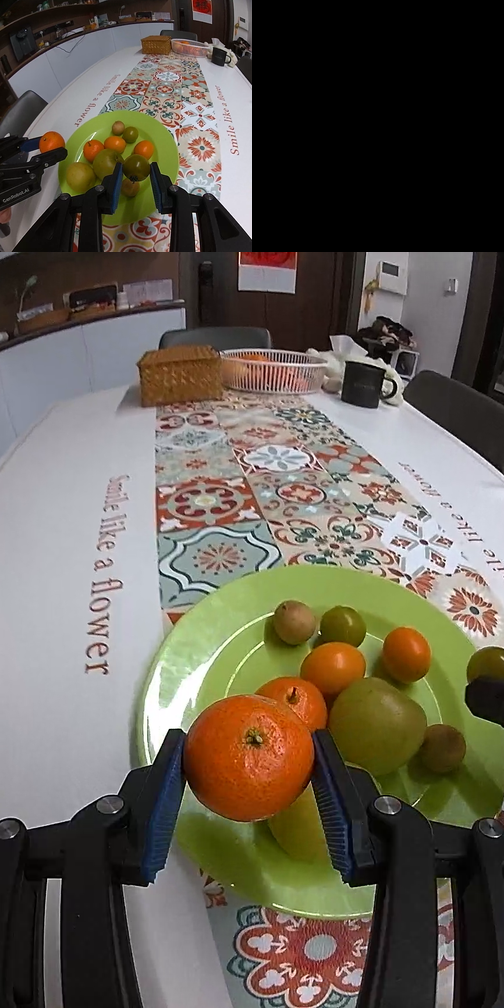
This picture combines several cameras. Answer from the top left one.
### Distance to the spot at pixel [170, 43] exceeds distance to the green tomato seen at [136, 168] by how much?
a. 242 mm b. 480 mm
b

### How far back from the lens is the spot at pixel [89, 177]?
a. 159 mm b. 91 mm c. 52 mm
a

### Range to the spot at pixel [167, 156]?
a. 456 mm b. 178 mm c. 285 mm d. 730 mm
b

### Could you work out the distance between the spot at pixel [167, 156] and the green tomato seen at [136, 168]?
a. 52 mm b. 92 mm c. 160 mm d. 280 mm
b

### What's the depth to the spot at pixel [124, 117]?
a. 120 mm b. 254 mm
b

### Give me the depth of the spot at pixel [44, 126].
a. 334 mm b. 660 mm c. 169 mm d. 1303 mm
a

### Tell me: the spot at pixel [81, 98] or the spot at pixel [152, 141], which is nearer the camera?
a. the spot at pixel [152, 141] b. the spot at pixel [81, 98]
a

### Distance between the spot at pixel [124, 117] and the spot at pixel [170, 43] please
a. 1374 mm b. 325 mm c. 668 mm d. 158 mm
c

